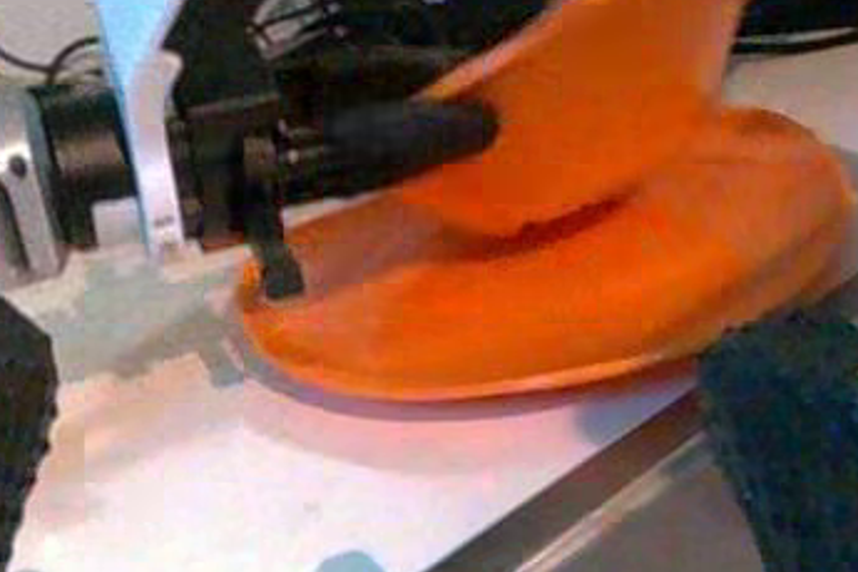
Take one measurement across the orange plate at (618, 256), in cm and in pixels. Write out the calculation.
Actual size ~ 21.6 cm
Opposite edges: (260, 345), (851, 199)
Size in the image = sqrt((851 - 260)**2 + (345 - 199)**2) = 609 px
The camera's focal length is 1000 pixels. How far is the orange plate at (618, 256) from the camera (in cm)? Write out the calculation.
Depth = focal length * actual size / size in the image = 1000 * 21.6 / 609 = 35.5 cm
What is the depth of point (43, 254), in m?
0.296
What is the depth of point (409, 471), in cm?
30.5
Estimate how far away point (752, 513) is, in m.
0.092
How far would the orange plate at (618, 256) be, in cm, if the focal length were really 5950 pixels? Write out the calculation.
Depth = focal length * actual size / size in the image = 5950 * 21.6 / 609 = 211.0 cm
